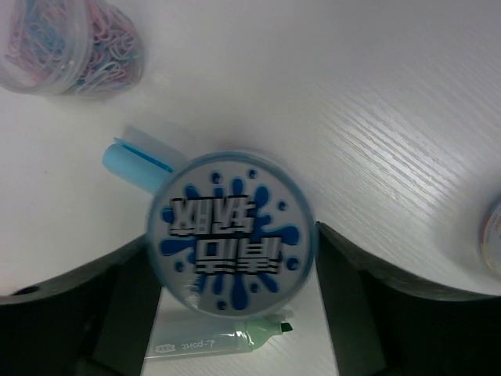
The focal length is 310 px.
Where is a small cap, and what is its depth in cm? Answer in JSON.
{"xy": [232, 230], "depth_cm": 11.3}
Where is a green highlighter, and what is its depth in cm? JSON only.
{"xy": [197, 336], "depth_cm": 18.4}
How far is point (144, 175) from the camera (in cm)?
16.7
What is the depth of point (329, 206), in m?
0.174
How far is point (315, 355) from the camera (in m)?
0.184
